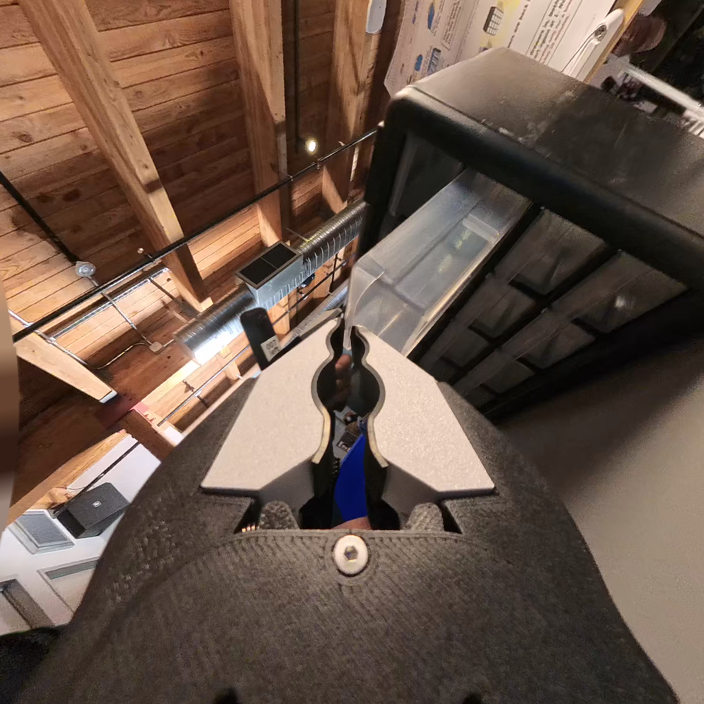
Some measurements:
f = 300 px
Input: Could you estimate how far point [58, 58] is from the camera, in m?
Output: around 1.517m
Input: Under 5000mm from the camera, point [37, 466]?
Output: yes
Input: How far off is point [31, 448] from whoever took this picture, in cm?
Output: around 264.6cm
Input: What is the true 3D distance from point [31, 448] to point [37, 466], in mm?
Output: around 183mm
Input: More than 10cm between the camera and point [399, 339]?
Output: yes
